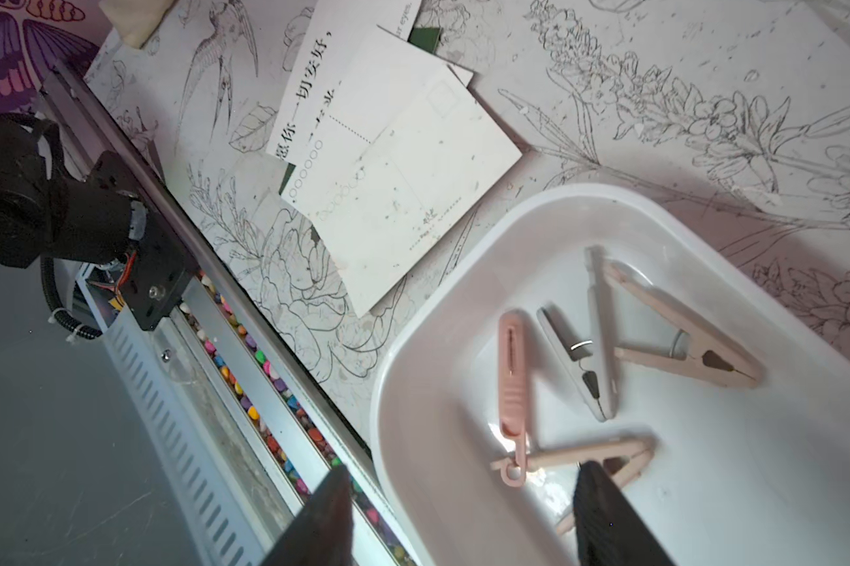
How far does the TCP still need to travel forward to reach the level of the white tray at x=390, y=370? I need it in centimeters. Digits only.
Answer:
9.6
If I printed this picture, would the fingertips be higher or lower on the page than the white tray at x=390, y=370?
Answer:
lower
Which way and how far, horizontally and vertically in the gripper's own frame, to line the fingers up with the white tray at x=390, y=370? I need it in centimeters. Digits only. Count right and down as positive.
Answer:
-3.5, 5.5
